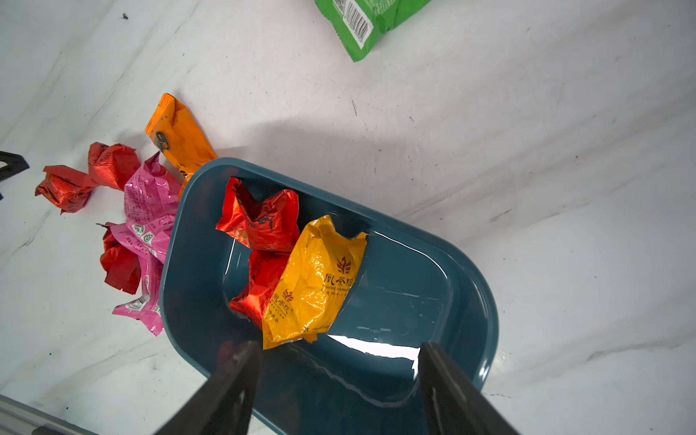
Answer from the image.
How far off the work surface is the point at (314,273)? 2.1 inches
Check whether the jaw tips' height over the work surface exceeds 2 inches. Yes
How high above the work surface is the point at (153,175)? 1.2 inches
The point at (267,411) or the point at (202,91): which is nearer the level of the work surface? The point at (202,91)
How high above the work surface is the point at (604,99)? 0.0 inches
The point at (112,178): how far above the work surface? 1.4 inches
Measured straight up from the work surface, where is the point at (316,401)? 1.2 inches
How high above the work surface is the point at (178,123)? 0.7 inches
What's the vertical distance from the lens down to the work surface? 8.3 inches
